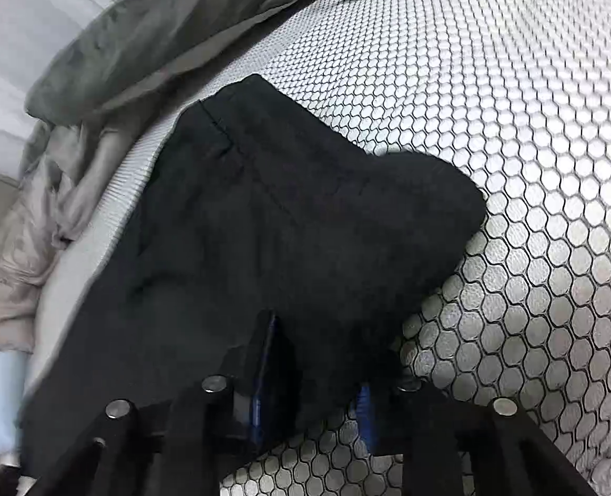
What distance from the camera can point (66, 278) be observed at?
2.239 feet

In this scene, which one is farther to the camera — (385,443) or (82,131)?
(82,131)

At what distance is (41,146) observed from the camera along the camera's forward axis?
889mm

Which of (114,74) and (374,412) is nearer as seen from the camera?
(374,412)

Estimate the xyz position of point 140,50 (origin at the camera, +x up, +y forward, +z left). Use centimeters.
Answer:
(35.6, 44.6, 30.2)

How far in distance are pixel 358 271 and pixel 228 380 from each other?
7.3 cm

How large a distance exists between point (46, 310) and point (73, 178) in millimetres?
447

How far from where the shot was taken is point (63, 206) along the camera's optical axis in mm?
719

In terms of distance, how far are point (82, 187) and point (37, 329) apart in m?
0.564

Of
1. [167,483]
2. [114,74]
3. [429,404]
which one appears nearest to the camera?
[167,483]

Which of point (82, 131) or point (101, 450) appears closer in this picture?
point (101, 450)

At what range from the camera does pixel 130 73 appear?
47.9 cm

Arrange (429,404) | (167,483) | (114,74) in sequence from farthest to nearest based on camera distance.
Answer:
(114,74) → (429,404) → (167,483)

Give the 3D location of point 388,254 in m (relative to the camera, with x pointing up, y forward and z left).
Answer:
(-0.003, 0.128, -0.034)

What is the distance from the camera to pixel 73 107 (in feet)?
1.841

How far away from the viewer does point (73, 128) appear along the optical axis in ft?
2.076

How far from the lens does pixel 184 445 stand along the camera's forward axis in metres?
0.053

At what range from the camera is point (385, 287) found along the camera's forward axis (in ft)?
0.409

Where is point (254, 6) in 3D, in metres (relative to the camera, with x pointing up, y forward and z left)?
(0.382, 0.399, 0.081)

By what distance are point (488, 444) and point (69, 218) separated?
986mm

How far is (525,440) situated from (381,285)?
3.29 inches

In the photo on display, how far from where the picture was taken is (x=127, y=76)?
0.484m
